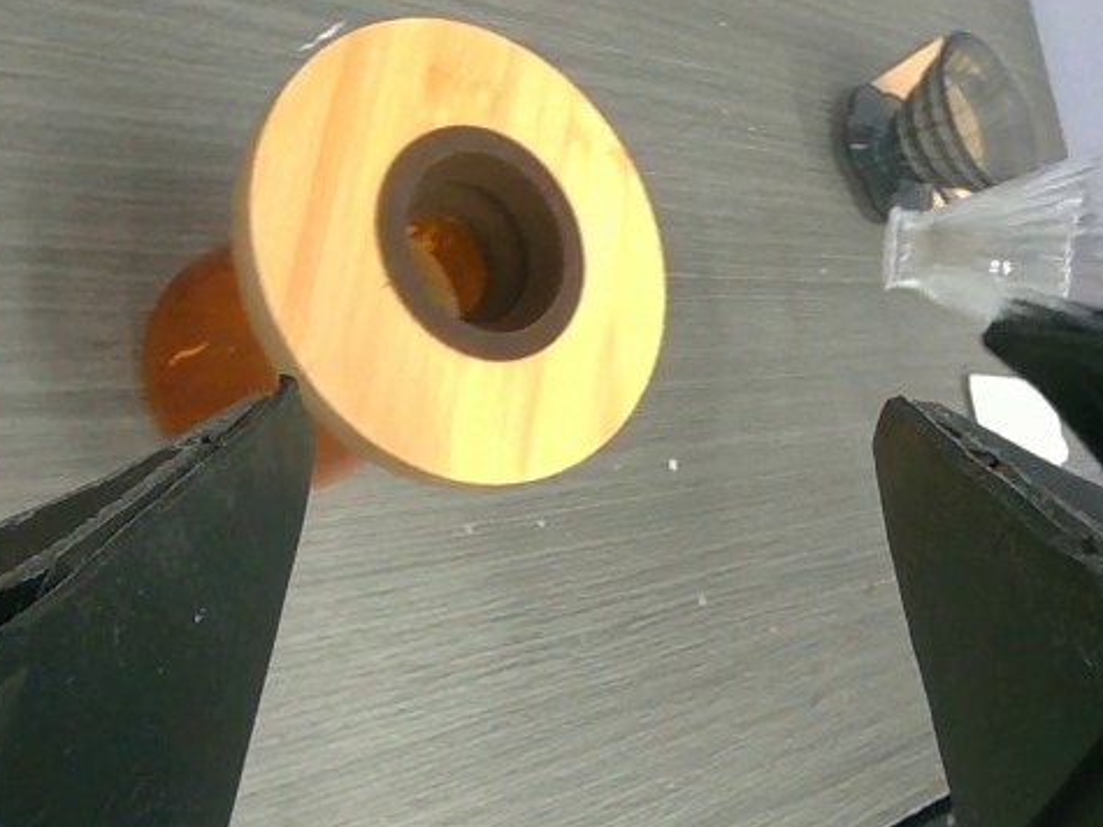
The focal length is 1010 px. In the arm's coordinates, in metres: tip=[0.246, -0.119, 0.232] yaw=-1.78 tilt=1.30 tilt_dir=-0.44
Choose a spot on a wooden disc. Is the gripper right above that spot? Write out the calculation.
Wooden disc: pixel (423, 112)
Where the gripper would land: (140, 541)
Gap right in the picture ≈ 0.012 m
Gap up in the picture ≈ 0.093 m
Picture right, in the arm's axes = (cos(yaw), sin(yaw)) = (cos(-1.78), sin(-1.78)) = (-0.208, -0.978)
Picture up, in the arm's axes = (-sin(yaw), cos(yaw)) = (0.978, -0.208)
Move = gap right · picture right + gap up · picture up = 0.012 · (-0.208, -0.978) + 0.093 · (0.978, -0.208) = (0.088, -0.031) m
New position = tip + move = (0.246, -0.119) + (0.088, -0.031) = (0.334, -0.150) m
Distance to move = √(0.088² + (-0.031)²) = 0.093 m
Lined up (within 0.02 m)? 0.093 ≥ 0.02, so no
